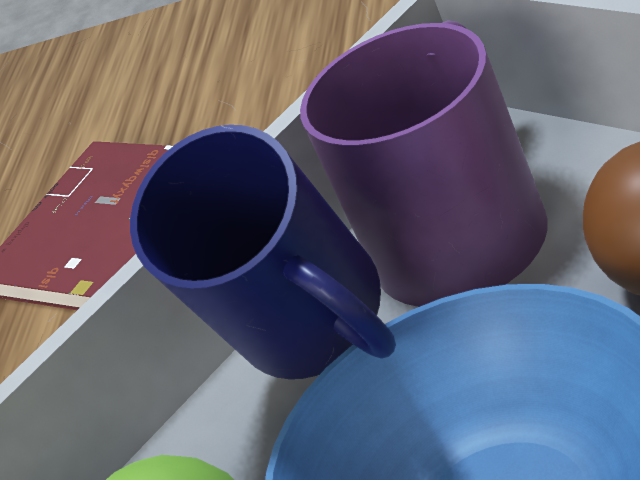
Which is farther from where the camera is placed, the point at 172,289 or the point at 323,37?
the point at 323,37

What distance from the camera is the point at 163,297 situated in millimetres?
673

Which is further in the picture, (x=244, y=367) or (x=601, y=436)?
(x=244, y=367)

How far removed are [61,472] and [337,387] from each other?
0.136 meters

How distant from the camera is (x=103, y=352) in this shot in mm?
656

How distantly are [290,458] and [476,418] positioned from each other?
80 millimetres

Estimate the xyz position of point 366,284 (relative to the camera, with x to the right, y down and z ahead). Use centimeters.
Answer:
(1.9, 1.8, 62.0)

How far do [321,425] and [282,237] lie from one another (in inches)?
3.45

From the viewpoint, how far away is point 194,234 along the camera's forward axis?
62.1 centimetres

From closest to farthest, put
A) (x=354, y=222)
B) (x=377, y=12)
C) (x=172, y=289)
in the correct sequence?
(x=172, y=289) < (x=354, y=222) < (x=377, y=12)

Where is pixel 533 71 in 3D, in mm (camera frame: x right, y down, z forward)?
(105, -83, 742)

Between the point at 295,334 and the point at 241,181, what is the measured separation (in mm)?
69

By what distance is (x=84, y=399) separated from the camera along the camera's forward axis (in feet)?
2.146

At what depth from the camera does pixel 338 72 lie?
2.246ft

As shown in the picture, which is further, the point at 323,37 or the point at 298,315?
the point at 323,37

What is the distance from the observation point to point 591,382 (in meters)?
0.583

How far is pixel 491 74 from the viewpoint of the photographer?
2.111 feet

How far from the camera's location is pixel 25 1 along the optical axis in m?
3.059

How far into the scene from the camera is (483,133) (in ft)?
2.087

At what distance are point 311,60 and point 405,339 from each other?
0.325 metres

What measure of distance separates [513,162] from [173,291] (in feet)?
0.569

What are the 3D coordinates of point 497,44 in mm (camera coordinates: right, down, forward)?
(88, -97, 747)

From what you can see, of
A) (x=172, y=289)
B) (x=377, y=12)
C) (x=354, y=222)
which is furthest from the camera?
(x=377, y=12)
